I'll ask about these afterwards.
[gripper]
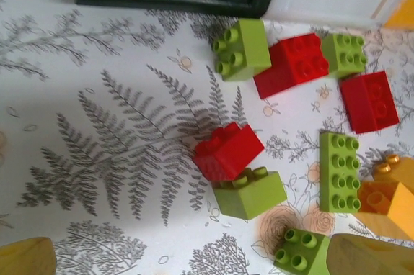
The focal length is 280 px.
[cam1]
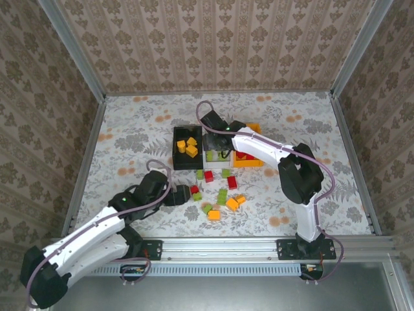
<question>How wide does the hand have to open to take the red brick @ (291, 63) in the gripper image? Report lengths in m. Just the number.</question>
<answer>0.031</answer>
